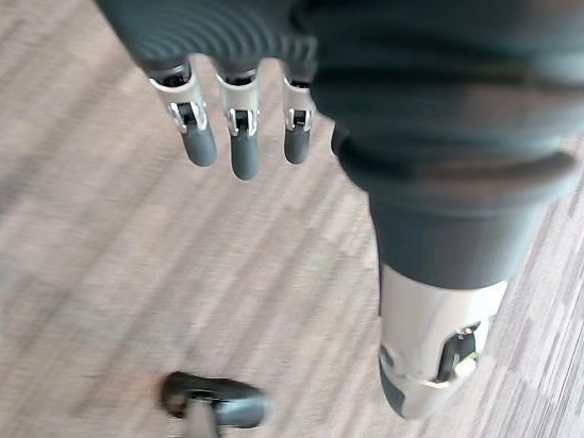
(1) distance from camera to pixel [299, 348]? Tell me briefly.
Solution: The z-distance from the camera to pixel [299, 348] is 62.5cm.
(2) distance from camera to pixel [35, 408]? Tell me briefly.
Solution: The z-distance from the camera to pixel [35, 408] is 46.8cm.
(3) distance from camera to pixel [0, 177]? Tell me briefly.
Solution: The z-distance from the camera to pixel [0, 177] is 47.7cm.
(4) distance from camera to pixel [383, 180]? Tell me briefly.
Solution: The z-distance from the camera to pixel [383, 180] is 6.5cm.
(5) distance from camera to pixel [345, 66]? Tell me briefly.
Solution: The z-distance from the camera to pixel [345, 66] is 5.8cm.
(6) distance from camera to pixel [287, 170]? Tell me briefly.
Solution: The z-distance from the camera to pixel [287, 170] is 63.1cm.
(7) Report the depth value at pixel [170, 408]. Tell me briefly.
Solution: The picture puts pixel [170, 408] at a depth of 52.9cm.
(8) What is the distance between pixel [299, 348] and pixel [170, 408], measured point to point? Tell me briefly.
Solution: distance from pixel [299, 348] to pixel [170, 408] is roughly 24.5cm
